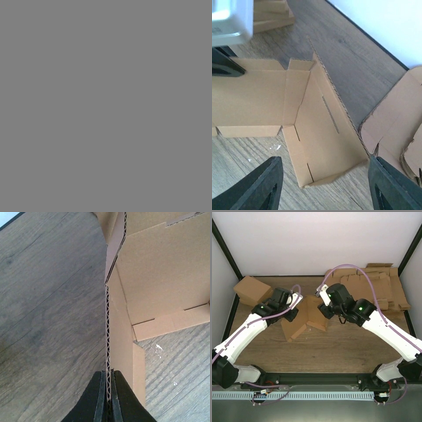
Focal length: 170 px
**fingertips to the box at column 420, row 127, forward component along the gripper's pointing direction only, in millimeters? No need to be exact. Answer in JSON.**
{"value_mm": 303}

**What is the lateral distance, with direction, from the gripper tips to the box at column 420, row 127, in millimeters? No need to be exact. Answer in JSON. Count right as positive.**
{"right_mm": 245}

